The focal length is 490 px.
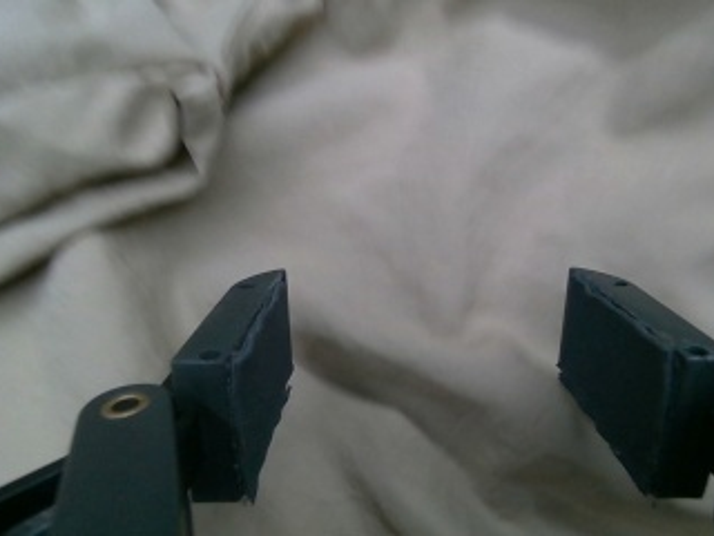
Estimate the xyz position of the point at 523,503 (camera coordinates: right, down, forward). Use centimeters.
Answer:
(4.2, 6.0, 12.1)

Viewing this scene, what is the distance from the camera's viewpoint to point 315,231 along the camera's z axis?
15.3 cm

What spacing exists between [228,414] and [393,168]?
0.11 m

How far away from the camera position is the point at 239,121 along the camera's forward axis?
0.553 ft

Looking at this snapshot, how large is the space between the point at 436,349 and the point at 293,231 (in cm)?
5.8

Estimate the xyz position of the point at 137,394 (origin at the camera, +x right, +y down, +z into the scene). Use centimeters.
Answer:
(-3.0, 1.7, 6.8)

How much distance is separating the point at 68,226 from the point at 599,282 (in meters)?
0.15

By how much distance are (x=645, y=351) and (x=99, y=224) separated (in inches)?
6.14

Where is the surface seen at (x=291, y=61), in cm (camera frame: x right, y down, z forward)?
(-2.4, -7.5, 17.8)

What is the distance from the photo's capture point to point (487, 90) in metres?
0.17

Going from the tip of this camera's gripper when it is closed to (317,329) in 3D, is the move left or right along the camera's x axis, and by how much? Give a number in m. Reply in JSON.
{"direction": "left", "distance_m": 0.026}

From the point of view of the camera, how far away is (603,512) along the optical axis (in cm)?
10.1

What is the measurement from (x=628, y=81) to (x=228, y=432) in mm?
184

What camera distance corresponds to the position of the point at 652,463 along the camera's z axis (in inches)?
2.76

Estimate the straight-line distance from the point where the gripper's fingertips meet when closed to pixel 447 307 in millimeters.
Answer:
30

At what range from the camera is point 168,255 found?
0.16m

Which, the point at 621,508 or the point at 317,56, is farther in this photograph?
the point at 317,56

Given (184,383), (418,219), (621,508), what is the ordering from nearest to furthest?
(184,383) → (621,508) → (418,219)

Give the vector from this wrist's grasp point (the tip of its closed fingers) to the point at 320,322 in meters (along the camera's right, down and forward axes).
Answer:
(-0.025, 0.008, 0.022)

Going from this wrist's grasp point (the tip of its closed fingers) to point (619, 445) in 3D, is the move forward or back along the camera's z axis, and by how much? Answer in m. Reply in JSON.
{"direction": "back", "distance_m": 0.033}

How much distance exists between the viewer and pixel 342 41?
0.592 ft

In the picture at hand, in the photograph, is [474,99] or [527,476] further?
[474,99]

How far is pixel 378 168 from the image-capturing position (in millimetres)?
157

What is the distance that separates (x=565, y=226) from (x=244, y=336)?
113 millimetres

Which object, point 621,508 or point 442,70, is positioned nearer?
point 621,508

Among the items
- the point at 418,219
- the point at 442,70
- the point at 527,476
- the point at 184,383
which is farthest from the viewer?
the point at 442,70

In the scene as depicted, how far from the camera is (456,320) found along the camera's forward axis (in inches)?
5.41
